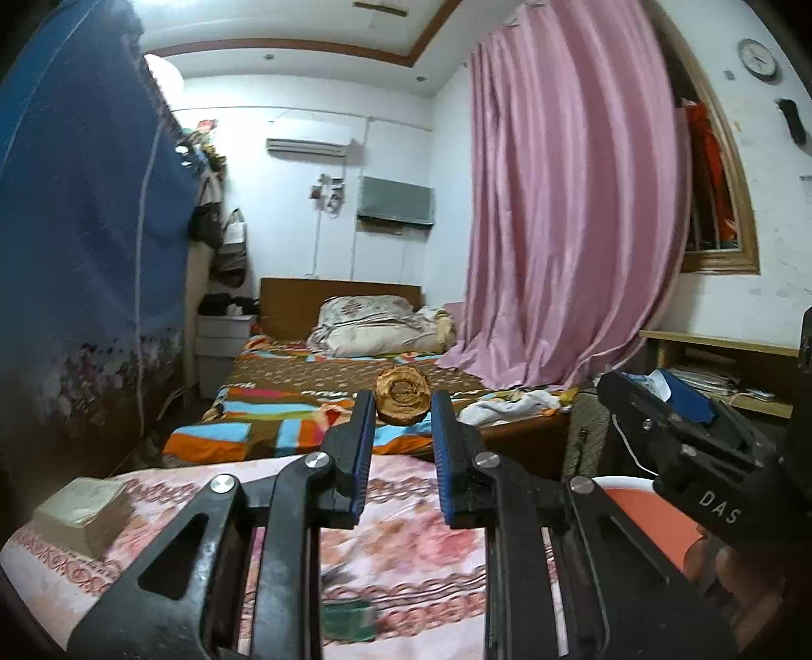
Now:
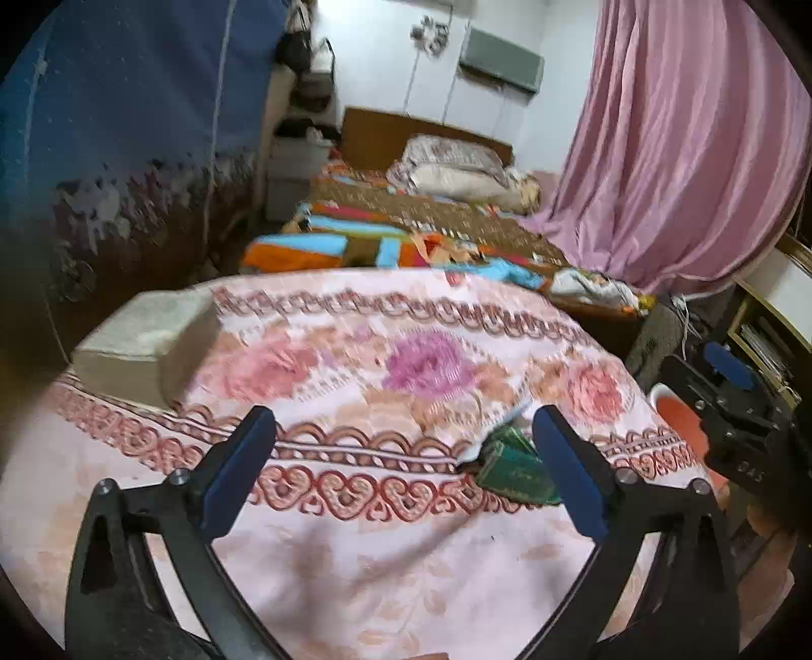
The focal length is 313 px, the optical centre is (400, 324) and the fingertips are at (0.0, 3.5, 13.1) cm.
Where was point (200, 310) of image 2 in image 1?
[114, 497]
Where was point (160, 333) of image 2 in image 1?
[86, 509]
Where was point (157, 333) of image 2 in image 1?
[84, 509]
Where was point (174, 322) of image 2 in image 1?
[96, 503]
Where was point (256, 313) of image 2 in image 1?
[158, 500]
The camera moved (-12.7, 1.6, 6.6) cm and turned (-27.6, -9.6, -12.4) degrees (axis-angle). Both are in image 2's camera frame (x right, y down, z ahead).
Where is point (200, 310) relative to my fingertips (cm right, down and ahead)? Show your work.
Match in image 1: (114, 497)
Lens distortion: too large to triangulate
Depth by eye: about 22.0 cm
Right of the camera: about -16.6 cm
Down from the camera: about -1.1 cm
Offset = (right, down, depth) - fingertips = (-16.6, -1.1, 22.0) - (0.0, 3.5, 13.1) = (-16.6, -4.6, 8.9) cm
Between the fingers? no
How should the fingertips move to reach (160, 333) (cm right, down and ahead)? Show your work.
Match in image 1: (86, 509)
Lens distortion: too large to triangulate
Depth by eye: about 16.9 cm
Right of the camera: about -16.6 cm
Down from the camera: about 0.6 cm
Offset = (right, down, depth) - fingertips = (-16.6, 0.6, 16.9) - (0.0, 3.5, 13.1) = (-16.6, -2.9, 3.8) cm
Between the fingers? no
